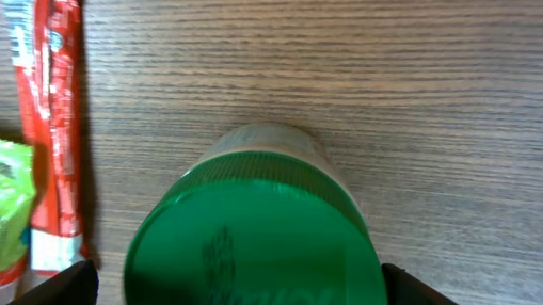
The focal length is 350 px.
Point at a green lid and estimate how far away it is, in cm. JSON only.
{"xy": [254, 269], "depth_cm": 8.0}
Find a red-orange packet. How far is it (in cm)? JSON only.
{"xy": [41, 3], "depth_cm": 15.4}
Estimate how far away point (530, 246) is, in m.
0.15
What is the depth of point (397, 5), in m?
0.14
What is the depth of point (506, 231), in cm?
15.4
